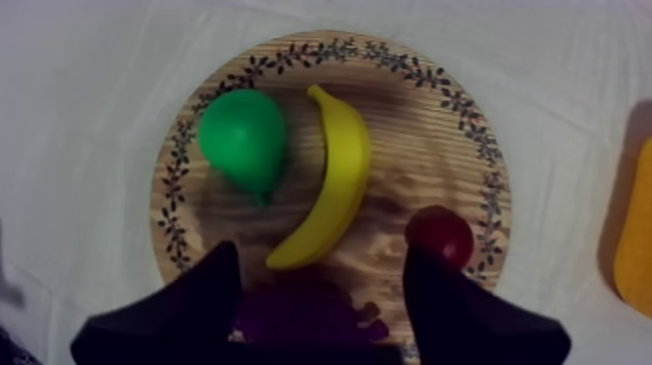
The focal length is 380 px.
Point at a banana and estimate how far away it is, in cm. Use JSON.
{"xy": [310, 241], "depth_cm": 27.5}
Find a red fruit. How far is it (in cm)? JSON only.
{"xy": [438, 231], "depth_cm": 26.7}
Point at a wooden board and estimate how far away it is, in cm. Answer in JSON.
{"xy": [438, 165], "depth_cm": 30.2}
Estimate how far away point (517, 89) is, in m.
0.309
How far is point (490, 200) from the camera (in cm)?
29.6
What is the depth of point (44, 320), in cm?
30.7
